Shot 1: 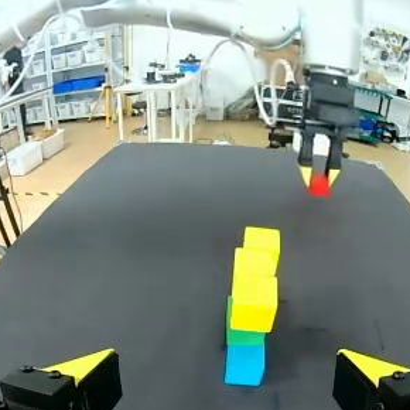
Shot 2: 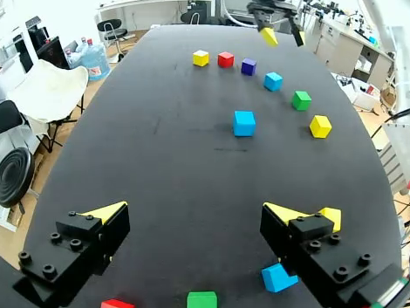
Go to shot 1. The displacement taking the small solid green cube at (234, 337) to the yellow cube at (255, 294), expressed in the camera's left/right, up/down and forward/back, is 1 centimetre to the right, 4 centimetres up and 3 centimetres back.
